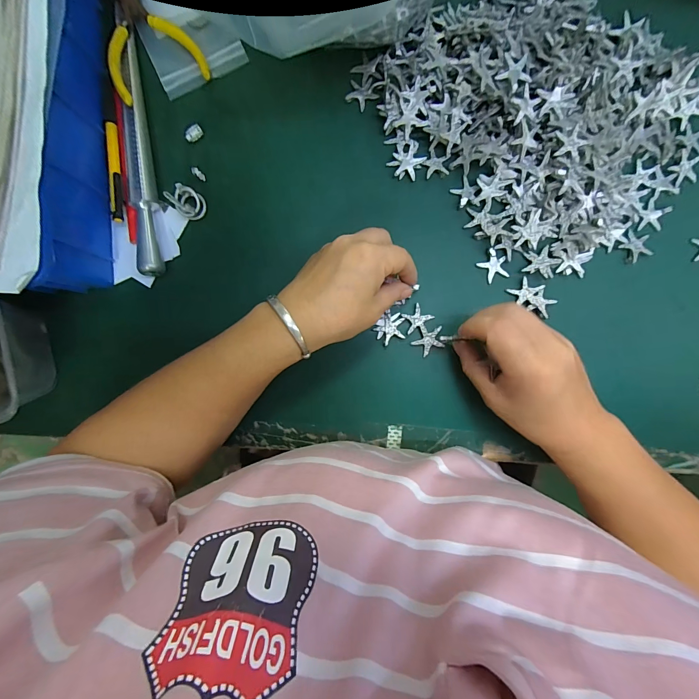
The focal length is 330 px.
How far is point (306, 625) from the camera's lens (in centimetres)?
12.3

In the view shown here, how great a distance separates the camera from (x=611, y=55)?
28.9cm

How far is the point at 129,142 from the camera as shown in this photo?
0.911ft

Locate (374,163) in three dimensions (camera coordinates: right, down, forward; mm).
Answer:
(22, -169, 304)

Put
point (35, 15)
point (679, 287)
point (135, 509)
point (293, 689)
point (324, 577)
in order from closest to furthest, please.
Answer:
point (293, 689) → point (324, 577) → point (135, 509) → point (35, 15) → point (679, 287)

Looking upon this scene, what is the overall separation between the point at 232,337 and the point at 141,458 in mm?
98

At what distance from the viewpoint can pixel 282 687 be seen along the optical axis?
0.108 meters

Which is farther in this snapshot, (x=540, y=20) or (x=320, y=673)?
(x=540, y=20)

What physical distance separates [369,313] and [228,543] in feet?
0.541

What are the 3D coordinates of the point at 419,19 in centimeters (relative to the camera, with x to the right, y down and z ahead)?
(5.9, -28.1, 29.1)

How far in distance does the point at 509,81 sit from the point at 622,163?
0.126 metres

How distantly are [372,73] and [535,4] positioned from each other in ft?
0.468

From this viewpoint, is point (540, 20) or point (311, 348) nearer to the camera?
point (311, 348)

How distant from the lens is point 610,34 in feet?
0.983

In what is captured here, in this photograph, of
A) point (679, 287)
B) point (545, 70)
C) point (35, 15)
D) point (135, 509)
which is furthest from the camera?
point (679, 287)

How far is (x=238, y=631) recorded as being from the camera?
10.9 cm

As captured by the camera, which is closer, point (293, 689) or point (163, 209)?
point (293, 689)

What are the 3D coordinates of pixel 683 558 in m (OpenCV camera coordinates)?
(0.218, 0.137, 0.220)

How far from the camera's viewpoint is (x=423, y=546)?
0.586ft

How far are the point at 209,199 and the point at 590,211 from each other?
1.105 feet

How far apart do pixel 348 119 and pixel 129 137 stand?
0.622 ft

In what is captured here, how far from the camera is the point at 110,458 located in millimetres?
200

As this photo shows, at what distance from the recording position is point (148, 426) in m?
0.210
